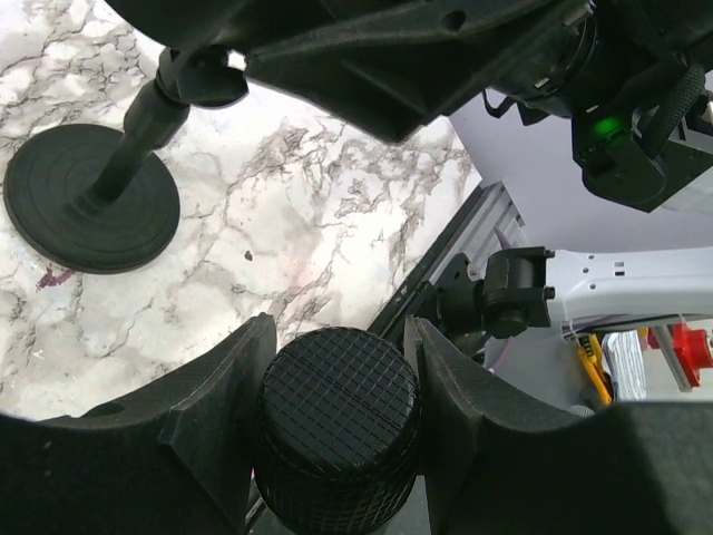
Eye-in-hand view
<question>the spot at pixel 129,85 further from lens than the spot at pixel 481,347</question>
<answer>No.</answer>
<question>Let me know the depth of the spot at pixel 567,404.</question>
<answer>744 millimeters.</answer>
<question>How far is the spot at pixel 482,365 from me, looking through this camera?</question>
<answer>599 millimeters.</answer>
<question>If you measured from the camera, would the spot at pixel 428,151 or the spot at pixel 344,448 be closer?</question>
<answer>The spot at pixel 344,448.</answer>
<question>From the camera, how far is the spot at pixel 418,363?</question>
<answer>116 millimeters.</answer>
